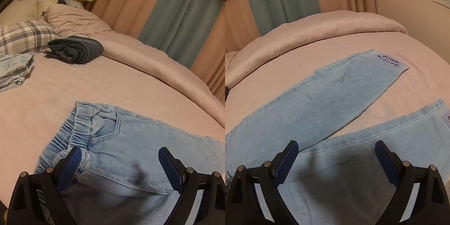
The range from the camera to the rolled dark garment at 74,49 is 34.6 centimetres.
From the spot at 207,91 to the rolled dark garment at 74,49 it is 107.9 centimetres.
The camera's distance to the spot at 207,91 comes out to 69.0 centimetres.
Measured in 3D, the distance from the spot at 163,43 to the spot at 166,140 is 131.3 centimetres.
In camera coordinates, the spot at 152,166 has a depth of 15.2 centimetres.
The spot at 77,45 sits 34.5 centimetres from the camera.
